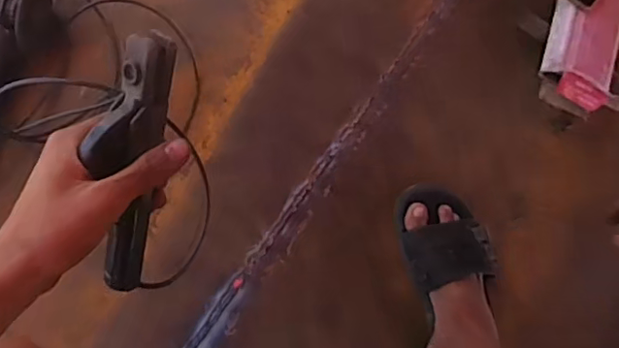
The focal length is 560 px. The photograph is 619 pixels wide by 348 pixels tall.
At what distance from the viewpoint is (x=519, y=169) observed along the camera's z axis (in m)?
0.880

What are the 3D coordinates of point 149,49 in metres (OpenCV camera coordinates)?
(-0.093, -0.073, 0.314)

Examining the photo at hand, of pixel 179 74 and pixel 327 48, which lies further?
pixel 327 48

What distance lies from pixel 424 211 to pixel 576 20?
1.143 feet

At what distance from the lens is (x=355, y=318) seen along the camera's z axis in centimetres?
82.1

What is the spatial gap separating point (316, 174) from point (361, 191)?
0.241 ft

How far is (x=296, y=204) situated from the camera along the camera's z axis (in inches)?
30.86

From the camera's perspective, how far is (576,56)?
33.55 inches

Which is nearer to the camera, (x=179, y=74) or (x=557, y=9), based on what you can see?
(x=179, y=74)

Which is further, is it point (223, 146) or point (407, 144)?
point (407, 144)

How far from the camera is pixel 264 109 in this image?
79.4 cm

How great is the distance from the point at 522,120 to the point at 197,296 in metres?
0.532

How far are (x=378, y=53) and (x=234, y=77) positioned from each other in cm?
21.2

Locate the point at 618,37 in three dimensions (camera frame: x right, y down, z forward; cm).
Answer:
(42.5, -19.4, 87.8)

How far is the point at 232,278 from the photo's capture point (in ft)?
2.458

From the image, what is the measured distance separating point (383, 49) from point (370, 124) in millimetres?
110

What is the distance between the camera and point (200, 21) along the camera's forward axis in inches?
30.17

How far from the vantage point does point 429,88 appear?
0.849 meters

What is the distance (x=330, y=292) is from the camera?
80.9 centimetres

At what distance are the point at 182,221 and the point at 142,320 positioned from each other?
13.9 centimetres

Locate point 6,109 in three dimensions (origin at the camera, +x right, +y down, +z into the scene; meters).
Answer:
(-0.386, -0.083, 0.656)
